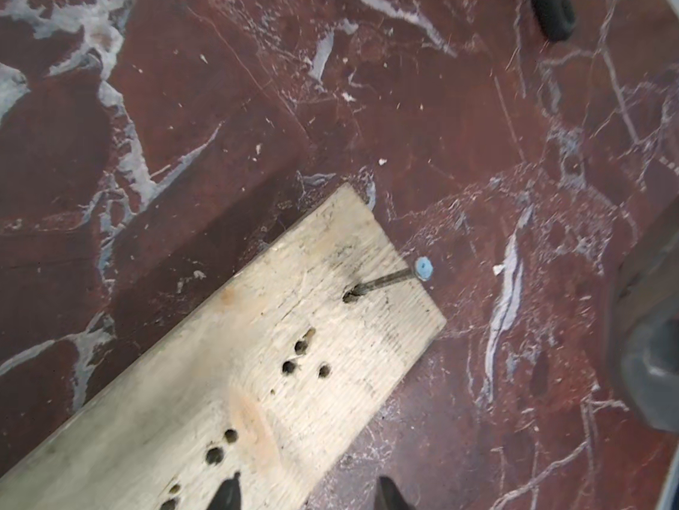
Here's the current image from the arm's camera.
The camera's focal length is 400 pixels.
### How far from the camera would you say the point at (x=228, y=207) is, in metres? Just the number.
0.199

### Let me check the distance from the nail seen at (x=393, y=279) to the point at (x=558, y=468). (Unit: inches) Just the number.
7.1

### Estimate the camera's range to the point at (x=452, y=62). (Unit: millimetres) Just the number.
285

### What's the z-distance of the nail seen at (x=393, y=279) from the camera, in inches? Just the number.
7.2

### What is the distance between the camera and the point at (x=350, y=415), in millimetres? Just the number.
168

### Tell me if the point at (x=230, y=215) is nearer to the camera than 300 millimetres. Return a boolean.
True

